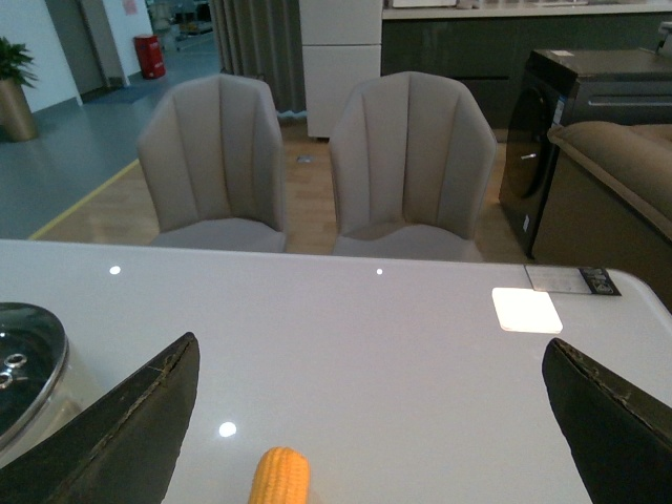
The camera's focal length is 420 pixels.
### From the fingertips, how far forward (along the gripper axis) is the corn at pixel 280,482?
13.8 cm

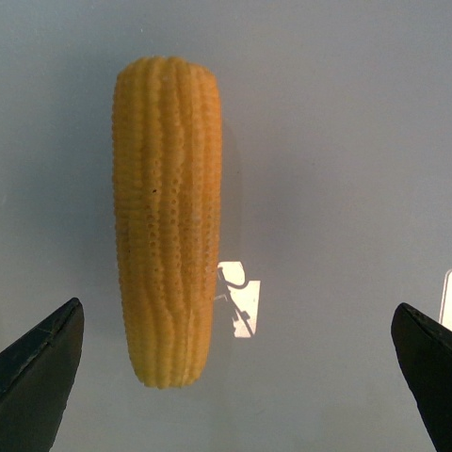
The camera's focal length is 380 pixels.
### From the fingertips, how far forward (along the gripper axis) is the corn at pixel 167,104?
8.7 cm

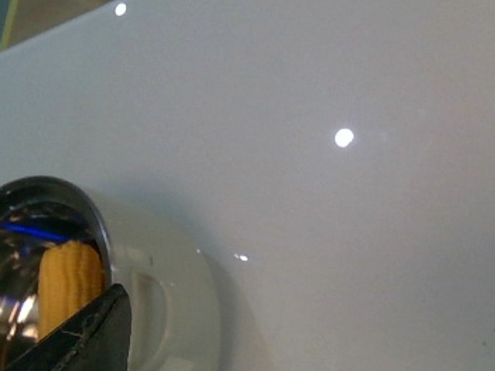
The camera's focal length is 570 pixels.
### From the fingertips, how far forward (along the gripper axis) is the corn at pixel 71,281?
27.0 cm

